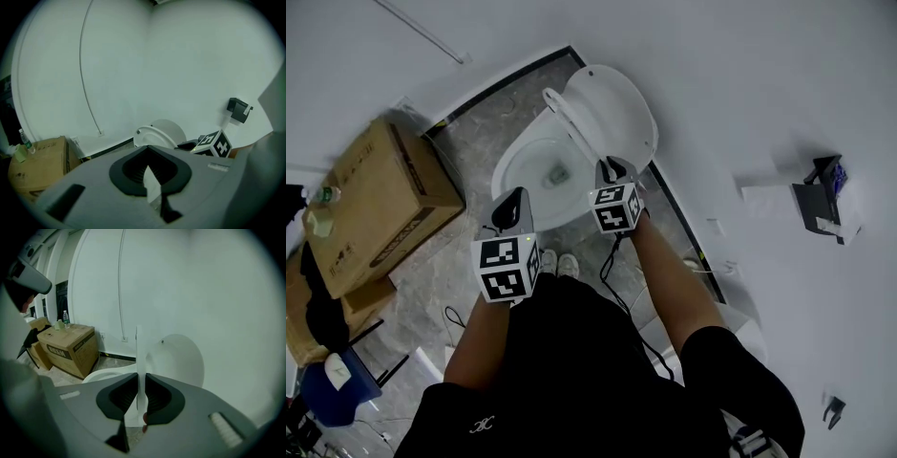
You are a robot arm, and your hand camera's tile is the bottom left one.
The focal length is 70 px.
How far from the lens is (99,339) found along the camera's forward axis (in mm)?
948

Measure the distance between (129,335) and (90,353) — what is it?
1.911 feet

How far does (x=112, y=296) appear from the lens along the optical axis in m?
0.653

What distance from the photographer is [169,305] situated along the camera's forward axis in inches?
28.44

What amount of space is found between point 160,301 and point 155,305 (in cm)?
7.4

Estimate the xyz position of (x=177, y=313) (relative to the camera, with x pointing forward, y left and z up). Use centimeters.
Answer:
(72.8, -41.3, 34.5)

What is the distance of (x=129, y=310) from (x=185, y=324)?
2.187 feet

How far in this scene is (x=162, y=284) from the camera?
594mm

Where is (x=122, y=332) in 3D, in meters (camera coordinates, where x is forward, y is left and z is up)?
(0.899, 0.283, 0.129)

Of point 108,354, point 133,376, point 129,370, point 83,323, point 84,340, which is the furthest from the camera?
point 108,354

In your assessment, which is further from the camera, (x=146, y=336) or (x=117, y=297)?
(x=146, y=336)

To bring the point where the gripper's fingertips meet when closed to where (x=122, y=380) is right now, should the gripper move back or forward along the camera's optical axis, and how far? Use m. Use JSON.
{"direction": "back", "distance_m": 0.026}

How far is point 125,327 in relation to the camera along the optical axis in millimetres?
866

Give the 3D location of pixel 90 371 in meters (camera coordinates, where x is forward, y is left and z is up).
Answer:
(0.748, 0.728, -0.407)

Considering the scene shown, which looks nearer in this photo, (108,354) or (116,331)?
(116,331)

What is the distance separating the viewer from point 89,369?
72.5 centimetres

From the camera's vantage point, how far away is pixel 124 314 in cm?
77.5

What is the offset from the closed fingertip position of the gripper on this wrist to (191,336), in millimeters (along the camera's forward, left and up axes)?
(509, -508, 114)

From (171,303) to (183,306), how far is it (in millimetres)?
149

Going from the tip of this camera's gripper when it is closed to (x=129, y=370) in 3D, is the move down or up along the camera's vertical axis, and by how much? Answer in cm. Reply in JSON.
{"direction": "down", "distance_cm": 17.4}

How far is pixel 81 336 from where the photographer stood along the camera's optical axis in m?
0.536

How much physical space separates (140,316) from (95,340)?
69.9 cm

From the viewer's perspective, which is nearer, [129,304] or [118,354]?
[129,304]

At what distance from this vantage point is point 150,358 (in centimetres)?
41.5

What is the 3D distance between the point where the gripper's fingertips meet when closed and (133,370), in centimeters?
44.0

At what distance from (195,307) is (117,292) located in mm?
838

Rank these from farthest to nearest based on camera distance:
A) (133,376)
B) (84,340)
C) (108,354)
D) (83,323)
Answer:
(108,354) → (83,323) → (84,340) → (133,376)
